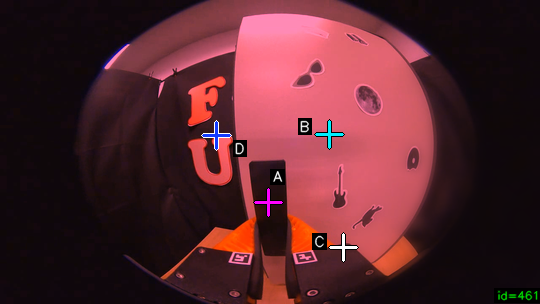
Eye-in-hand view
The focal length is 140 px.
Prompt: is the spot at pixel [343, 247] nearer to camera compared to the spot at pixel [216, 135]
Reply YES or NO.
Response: YES

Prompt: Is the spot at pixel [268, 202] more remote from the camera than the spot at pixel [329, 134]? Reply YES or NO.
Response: NO

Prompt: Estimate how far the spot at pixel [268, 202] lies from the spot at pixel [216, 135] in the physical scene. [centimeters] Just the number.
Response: 55.3

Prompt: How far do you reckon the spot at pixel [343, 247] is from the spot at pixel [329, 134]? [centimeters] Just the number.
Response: 14.5

